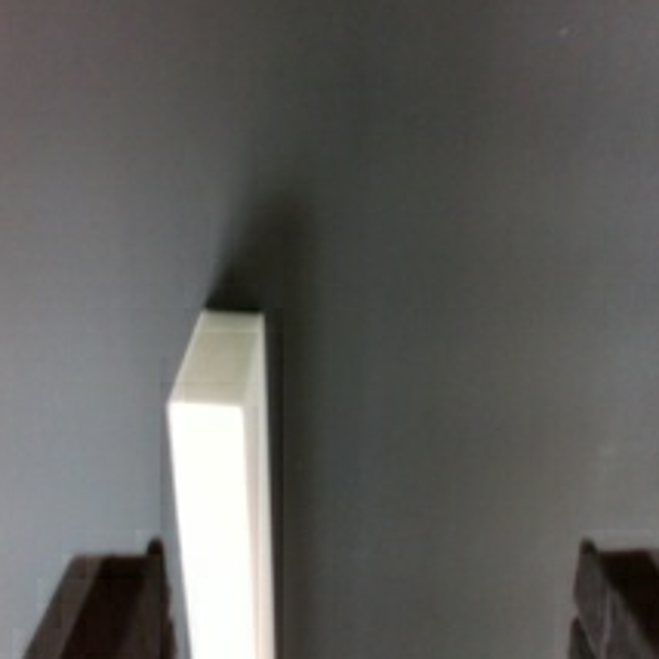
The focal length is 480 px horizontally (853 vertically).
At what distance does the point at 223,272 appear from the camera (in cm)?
16.0

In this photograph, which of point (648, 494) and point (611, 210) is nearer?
point (611, 210)

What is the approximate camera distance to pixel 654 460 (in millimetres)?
166

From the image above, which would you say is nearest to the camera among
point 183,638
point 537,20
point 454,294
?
point 537,20

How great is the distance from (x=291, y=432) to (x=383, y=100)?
0.074 m

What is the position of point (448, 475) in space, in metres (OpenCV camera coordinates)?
(0.043, 0.030, 0.175)

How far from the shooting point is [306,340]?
0.540 feet

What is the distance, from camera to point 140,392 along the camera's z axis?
17.4 cm

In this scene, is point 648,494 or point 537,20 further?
point 648,494

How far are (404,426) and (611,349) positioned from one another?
0.068m

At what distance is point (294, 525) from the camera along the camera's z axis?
0.613ft

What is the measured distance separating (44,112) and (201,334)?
0.059 m

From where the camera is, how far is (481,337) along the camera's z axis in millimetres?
159

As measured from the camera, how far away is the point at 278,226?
0.506ft

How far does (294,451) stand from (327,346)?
0.092 ft

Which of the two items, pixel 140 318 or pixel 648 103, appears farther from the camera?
pixel 140 318

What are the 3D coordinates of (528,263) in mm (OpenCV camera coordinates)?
(62, -12, 151)

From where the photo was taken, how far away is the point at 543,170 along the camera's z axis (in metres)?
0.143

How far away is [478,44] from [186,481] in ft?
0.359

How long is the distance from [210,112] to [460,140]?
7.4 cm

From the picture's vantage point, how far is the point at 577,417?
0.539 ft

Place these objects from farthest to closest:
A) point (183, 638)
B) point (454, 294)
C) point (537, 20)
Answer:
point (183, 638), point (454, 294), point (537, 20)

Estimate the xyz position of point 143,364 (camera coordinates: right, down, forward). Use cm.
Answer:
(-6.5, 0.7, 17.1)
